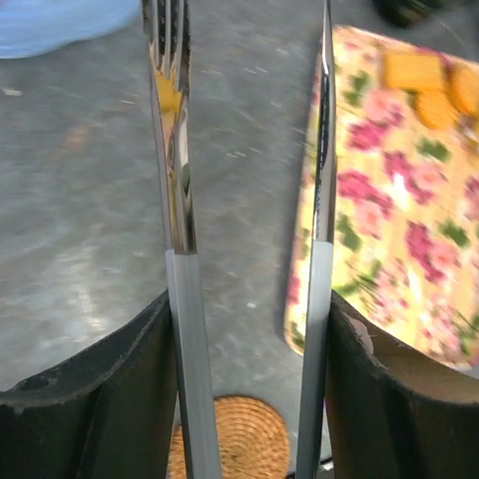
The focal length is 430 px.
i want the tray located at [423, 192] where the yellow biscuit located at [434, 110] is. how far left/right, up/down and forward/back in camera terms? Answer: Right by 0.6 cm; up by 7.6 cm; back by 1.2 cm.
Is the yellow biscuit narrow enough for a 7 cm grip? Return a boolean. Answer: True
